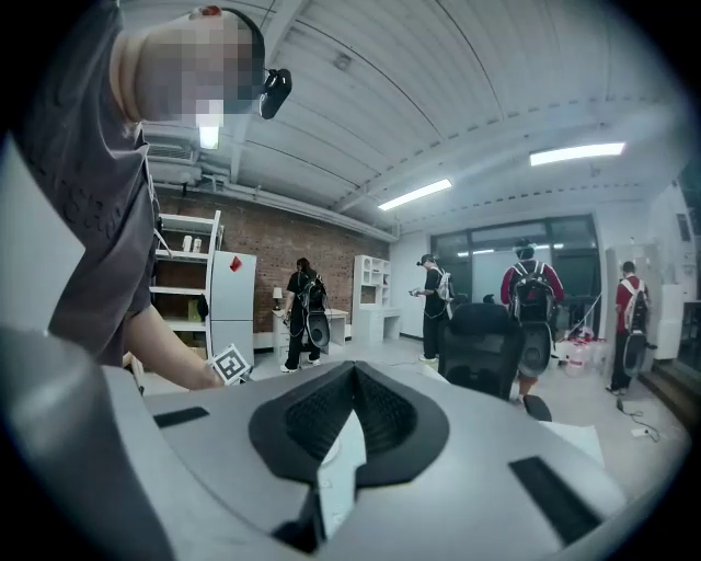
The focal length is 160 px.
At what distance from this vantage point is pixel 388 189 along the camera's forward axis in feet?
8.647

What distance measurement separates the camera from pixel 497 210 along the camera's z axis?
99.08 inches

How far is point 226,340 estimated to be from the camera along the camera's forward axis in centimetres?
169.7

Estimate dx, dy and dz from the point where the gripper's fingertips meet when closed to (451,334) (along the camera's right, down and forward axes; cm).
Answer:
(59.7, 26.9, 78.6)

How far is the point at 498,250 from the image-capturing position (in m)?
2.749

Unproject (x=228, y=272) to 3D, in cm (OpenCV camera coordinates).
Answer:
(-155.2, -11.5, 175.0)

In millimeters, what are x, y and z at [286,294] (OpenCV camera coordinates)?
(-1198, 222, 2789)

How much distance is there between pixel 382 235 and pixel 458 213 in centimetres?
180.0

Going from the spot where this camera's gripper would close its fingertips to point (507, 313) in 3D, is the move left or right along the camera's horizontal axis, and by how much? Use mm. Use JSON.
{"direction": "right", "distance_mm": 827}

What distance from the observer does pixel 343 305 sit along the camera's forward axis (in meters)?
3.487

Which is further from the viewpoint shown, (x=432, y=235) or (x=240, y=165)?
(x=432, y=235)

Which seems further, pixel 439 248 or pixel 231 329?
pixel 439 248

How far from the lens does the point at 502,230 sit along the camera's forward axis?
2.693 metres

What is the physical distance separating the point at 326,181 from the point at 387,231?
243.8 centimetres

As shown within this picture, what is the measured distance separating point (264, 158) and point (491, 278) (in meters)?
4.523

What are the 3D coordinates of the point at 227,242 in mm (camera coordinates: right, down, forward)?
(-2000, -614, 2195)

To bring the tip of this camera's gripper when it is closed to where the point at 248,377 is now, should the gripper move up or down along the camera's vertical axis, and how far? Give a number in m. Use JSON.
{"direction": "down", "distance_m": 0.180}

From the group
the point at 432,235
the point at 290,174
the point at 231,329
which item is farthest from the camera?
the point at 432,235

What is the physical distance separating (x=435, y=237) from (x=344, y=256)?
93.23 inches

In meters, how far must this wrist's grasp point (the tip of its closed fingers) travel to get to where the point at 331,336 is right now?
3.124

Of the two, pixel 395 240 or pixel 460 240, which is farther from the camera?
pixel 395 240

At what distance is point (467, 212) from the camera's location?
299.8 centimetres

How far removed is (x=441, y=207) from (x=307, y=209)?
269.2cm

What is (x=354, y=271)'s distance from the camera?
3.656m

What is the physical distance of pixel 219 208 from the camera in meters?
2.086

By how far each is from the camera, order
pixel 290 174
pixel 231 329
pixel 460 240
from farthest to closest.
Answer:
pixel 460 240 > pixel 290 174 > pixel 231 329

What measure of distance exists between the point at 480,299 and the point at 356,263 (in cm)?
278.3
